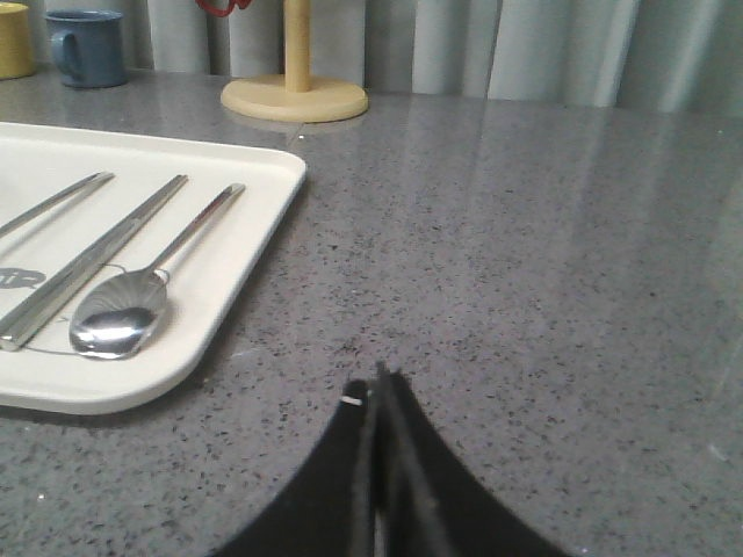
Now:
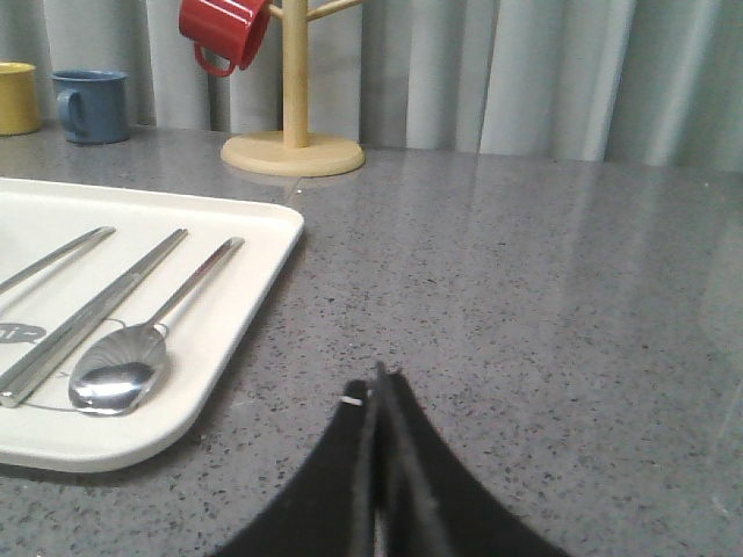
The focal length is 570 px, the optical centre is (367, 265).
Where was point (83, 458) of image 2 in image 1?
[84, 400]
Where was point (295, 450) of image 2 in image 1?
[298, 394]
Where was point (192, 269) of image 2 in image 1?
[192, 216]
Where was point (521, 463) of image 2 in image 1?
[525, 407]
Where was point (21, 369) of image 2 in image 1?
[21, 313]
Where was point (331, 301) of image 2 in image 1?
[334, 248]
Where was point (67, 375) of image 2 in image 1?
[68, 319]
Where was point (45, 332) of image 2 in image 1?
[45, 277]
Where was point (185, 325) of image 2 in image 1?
[186, 271]
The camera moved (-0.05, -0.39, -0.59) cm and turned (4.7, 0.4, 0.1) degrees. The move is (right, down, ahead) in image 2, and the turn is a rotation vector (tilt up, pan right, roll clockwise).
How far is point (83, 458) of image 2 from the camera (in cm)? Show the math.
In image 1: (84, 400)
Lens distortion: small
With the camera's turn undone = (84, 400) rotated by (-4.7, -0.4, -0.1) degrees = (73, 452)
Disparity in x = 73 - 83 = -10 px
Pixels from centre = 73 - 367 = -294 px
Depth = (focal length × move right - pixels from centre × move ahead) / disparity = (570 × (-0.05) - (-294) × (-0.59)) / (-10) = (-28.5 - 173.46) / (-10) = -201.96 / (-10) = 20.2 cm
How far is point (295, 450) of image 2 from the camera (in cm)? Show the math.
In image 1: (298, 394)
Lens distortion: small
With the camera's turn undone = (298, 394) rotated by (-4.7, -0.4, -0.1) degrees = (293, 444)
Disparity in y = 444 - 450 = -6 px, too small to triangulate
Depth ≈ 22.3 cm
